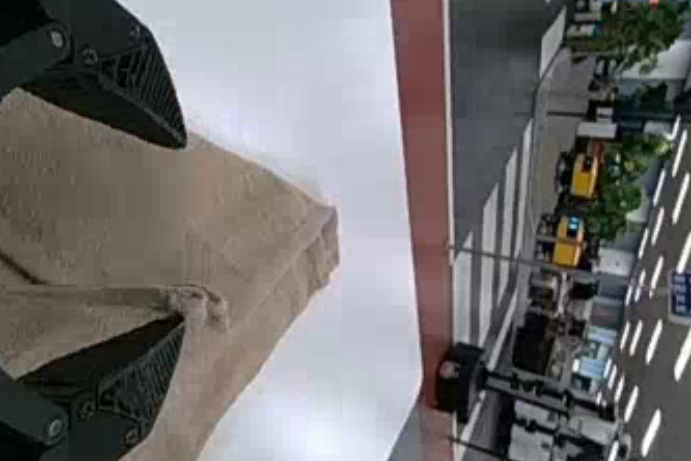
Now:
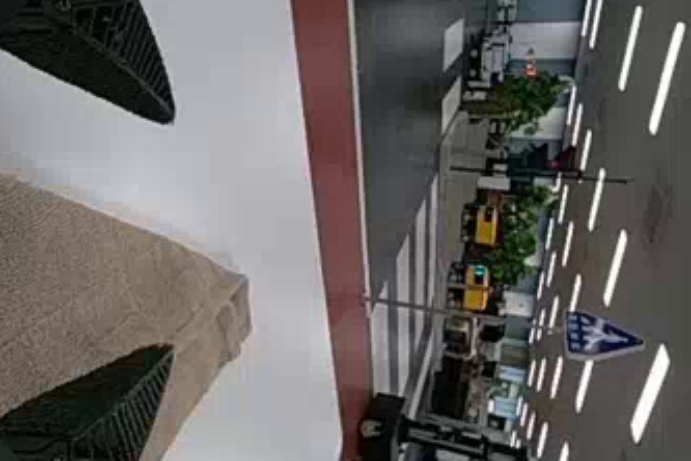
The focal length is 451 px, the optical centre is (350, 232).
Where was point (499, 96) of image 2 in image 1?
[610, 30]
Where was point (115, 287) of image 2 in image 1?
[211, 212]
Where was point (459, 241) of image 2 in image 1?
[552, 192]
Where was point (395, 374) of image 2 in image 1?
[476, 324]
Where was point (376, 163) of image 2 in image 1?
[466, 107]
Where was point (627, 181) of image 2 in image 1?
out of view
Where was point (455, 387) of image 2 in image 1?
[538, 343]
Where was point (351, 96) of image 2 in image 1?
[442, 34]
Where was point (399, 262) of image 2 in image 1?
[486, 211]
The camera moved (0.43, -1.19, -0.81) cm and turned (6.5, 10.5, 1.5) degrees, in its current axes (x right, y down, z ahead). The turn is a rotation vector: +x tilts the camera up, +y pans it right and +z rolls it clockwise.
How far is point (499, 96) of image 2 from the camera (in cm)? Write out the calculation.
Match in image 1: (610, 30)
Lens distortion: small
Without the rotation = (610, 30) rotated by (-6.5, -10.5, -1.5) degrees = (497, 97)
Shift in x = 497 − 499 = -2 px, too small to triangulate
Depth ≈ 864.5 cm
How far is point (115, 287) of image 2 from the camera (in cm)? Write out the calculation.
Match in image 1: (211, 212)
Lens distortion: small
Without the rotation = (211, 212) rotated by (-6.5, -10.5, -1.5) degrees = (114, 269)
Shift in y = 269 − 287 = -18 px
Pixels from centre = 269 − 232 = 37 px
Depth = (focal length × move down − pixels from centre × move ahead) / shift = (451 × (-1.19) − 37 × (-0.81)) / (-18) = (-536.69 − (-29.97)) / (-18) = -506.72 / (-18) = 28.2 cm
